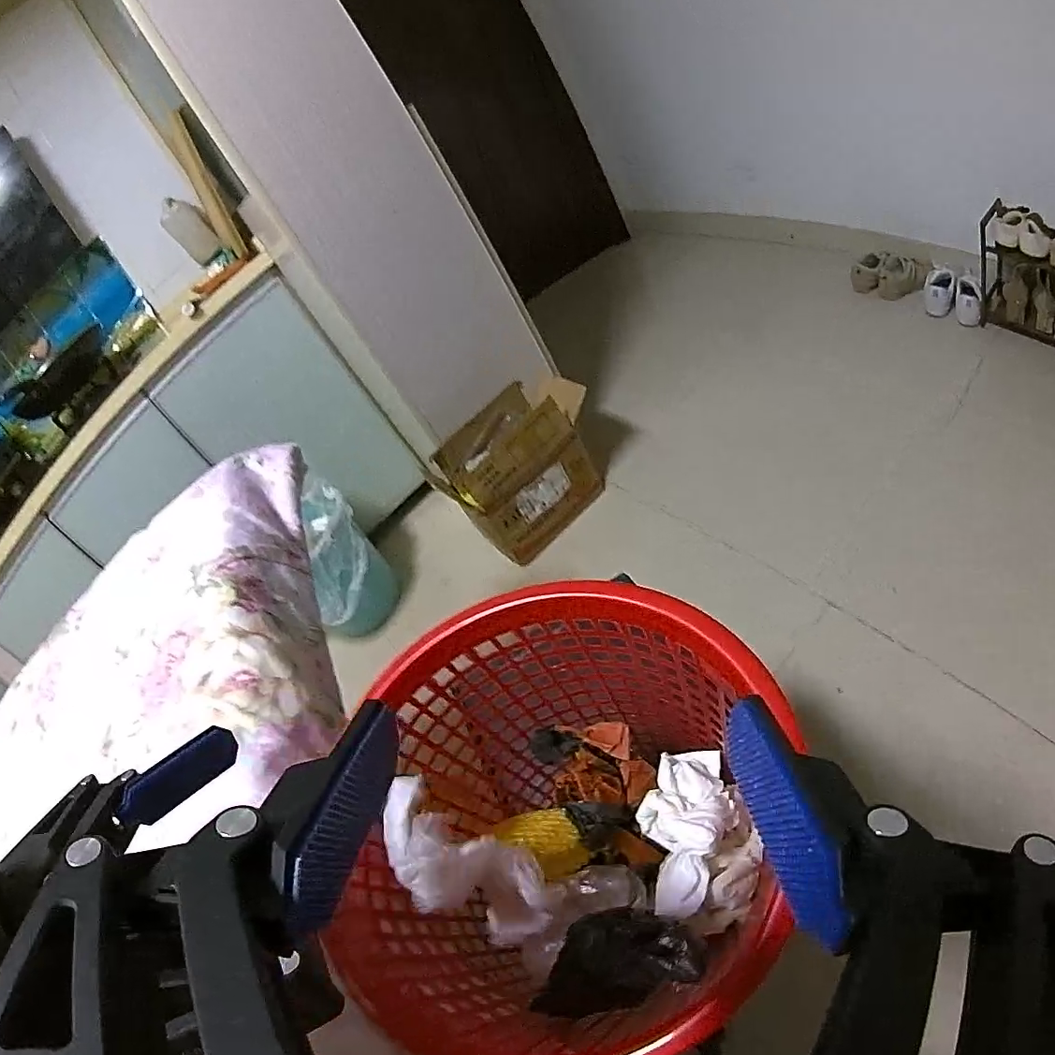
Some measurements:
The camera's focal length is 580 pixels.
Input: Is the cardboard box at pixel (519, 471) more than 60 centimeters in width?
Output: No.
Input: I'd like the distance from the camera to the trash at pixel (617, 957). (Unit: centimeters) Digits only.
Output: 19.0
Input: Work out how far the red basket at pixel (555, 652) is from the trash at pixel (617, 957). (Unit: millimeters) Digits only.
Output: 144
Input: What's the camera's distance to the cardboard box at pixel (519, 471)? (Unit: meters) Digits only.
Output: 1.099
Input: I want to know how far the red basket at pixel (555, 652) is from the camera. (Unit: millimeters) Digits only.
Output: 274
